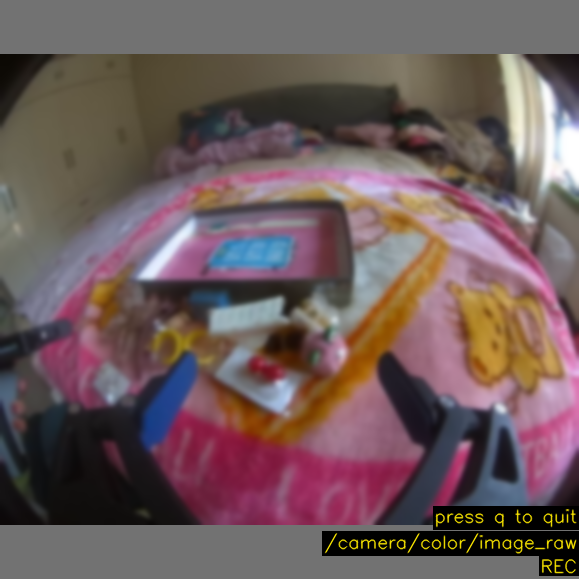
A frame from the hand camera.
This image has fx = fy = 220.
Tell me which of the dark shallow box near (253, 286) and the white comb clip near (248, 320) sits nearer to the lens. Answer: That would be the white comb clip.
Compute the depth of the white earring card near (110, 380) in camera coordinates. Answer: 17.9 centimetres from the camera.
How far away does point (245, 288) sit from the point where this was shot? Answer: I'd say 23.2 centimetres.
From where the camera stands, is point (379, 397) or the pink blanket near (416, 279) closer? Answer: Point (379, 397) sits closer.
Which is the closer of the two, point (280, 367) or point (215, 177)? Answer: It looks like point (280, 367) is nearer.
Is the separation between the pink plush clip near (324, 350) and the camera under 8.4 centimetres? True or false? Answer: False
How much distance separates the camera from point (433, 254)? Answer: Close to 28.4 centimetres.
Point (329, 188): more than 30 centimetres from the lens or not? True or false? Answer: True
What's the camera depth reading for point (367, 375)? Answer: The camera is 17.5 centimetres from point (367, 375).
